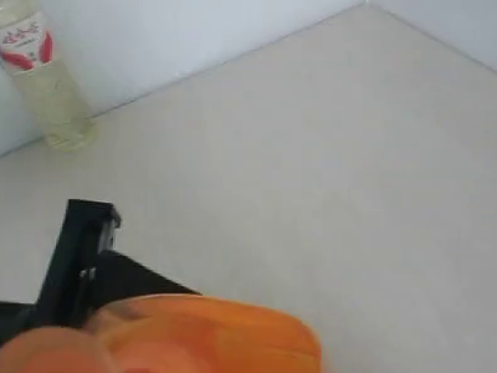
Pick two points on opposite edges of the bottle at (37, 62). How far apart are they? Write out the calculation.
True span ≈ 5.2 cm
Edge pixels: (11, 75), (58, 53)
Span in pixels = sqrt((58 - 11)^2 + (75 - 53)^2) = 52 px
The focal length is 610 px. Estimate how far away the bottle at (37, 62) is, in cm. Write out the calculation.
Depth = focal length * true span / span in pixels = 610 * 5.2 / 52 = 61.0 cm
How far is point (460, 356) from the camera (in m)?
0.424
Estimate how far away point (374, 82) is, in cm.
69.0
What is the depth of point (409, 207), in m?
0.539
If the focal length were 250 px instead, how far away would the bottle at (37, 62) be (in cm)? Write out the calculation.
Depth = focal length * true span / span in pixels = 250 * 5.2 / 52 = 25.0 cm
